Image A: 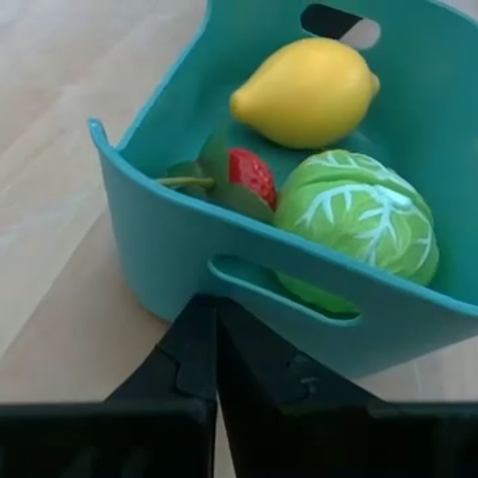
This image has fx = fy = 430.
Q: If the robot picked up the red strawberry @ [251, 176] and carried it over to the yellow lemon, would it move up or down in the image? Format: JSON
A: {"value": "up"}
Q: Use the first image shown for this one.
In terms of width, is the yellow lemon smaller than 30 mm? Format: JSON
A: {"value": false}
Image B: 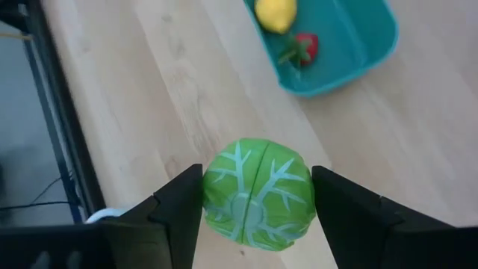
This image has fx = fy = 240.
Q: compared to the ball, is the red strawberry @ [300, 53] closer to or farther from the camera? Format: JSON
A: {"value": "farther"}
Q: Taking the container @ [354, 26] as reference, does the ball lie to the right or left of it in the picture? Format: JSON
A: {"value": "left"}
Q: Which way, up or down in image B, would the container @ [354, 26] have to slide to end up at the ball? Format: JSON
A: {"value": "down"}
